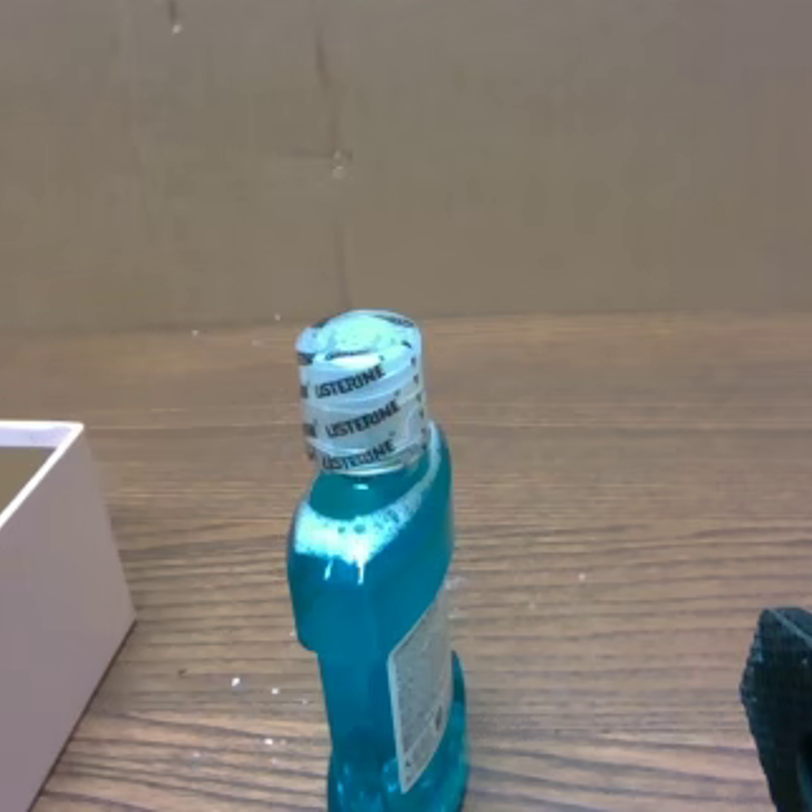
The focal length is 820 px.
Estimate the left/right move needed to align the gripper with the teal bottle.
6 millimetres to the right
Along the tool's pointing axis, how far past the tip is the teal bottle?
Approximately 89 millimetres
